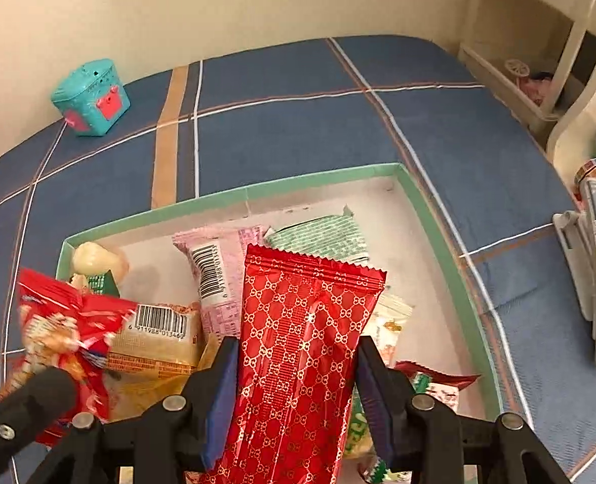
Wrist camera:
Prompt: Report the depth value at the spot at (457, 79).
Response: Close to 14.1 inches.

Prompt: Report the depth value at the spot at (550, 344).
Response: Close to 7.0 inches.

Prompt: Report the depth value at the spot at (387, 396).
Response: Close to 3.2 inches.

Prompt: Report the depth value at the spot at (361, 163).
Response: Close to 10.8 inches.

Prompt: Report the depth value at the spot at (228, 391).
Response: Close to 3.6 inches.

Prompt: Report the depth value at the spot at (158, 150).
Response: Close to 11.9 inches.

